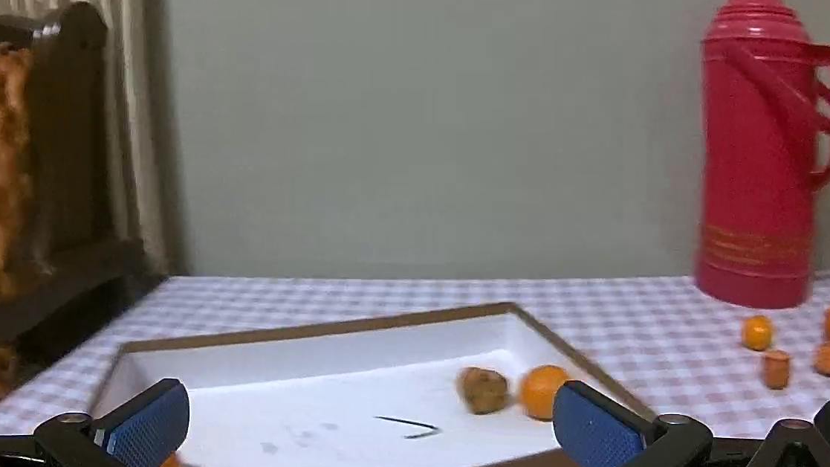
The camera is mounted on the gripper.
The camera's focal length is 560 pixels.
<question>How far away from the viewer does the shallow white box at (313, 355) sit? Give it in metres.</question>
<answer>0.437 m</answer>
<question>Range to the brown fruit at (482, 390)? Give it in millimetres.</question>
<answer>367 mm</answer>
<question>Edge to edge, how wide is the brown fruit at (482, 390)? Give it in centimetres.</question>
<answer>3.6 cm</answer>
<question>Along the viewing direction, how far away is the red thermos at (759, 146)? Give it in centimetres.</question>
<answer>46.7 cm</answer>
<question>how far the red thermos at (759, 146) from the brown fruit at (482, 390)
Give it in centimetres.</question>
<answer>39.7 cm</answer>
